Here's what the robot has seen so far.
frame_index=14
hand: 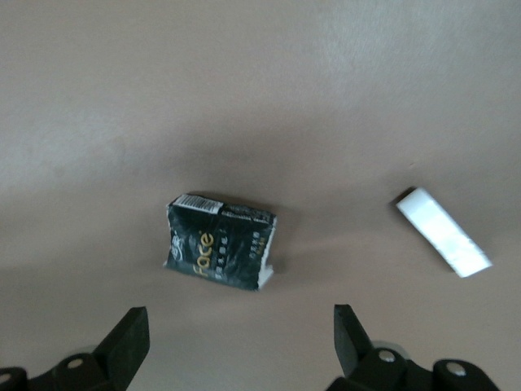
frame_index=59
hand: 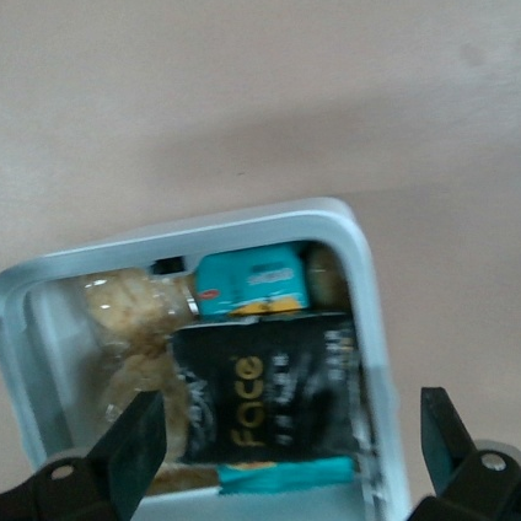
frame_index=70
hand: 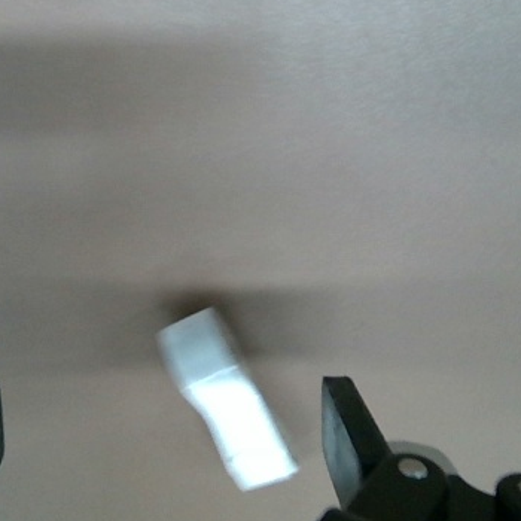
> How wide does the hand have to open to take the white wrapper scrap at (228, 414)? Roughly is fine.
Roughly 2 centimetres.
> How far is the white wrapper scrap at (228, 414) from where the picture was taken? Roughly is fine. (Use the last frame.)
Roughly 19 centimetres.
